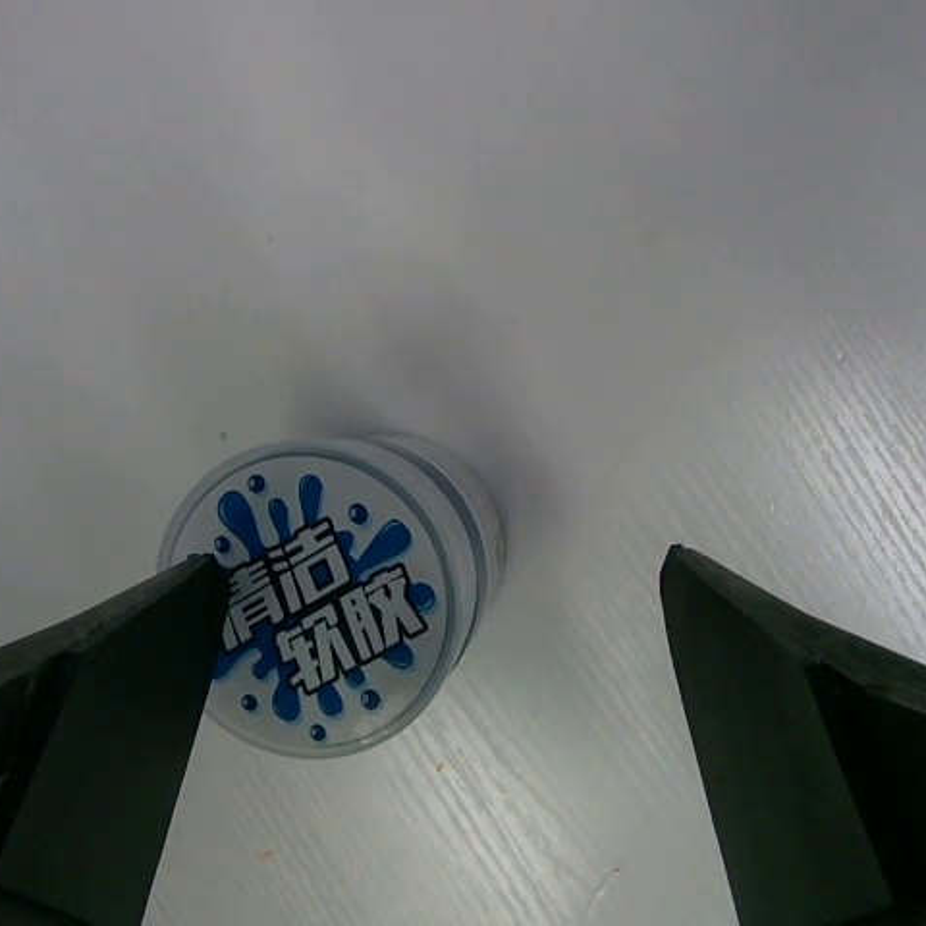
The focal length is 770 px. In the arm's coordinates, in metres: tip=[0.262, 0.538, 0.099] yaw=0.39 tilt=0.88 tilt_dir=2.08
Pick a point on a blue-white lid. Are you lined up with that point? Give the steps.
Blue-white lid: at (315, 610)
Going straight down, the gripper lands at: (442, 566)
Gap right in the image ≈ -0.024 m
Gap up in the image ≈ -0.008 m
Image right, in the arm's axes = (cos(yaw), sin(yaw)) = (cos(0.39), sin(0.39)) = (0.925, 0.380)
Image up, in the arm's axes = (-sin(yaw), cos(yaw)) = (-0.380, 0.925)
Move = gap right × image right + gap up × image up = -0.024 × (0.925, 0.380) + (-0.008) × (-0.380, 0.925) = (-0.019, -0.017) m
New position = tip + move = (0.262, 0.538) + (-0.019, -0.017) = (0.243, 0.521) m
Length of the move = √((-0.019)² + (-0.017)²) = 0.025 m
Lined up (within 0.02 m)? 0.025 ≥ 0.02, so no
